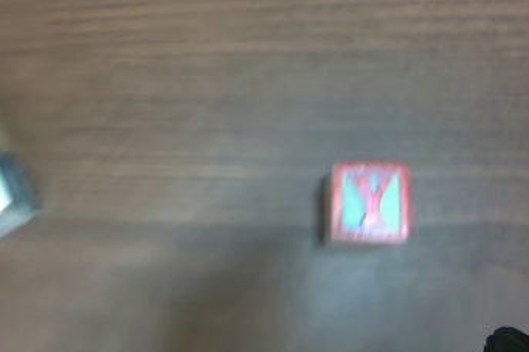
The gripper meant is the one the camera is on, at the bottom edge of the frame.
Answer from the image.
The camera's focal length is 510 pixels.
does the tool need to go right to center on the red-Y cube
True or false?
true
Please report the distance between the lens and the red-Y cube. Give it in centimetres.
19.8 centimetres
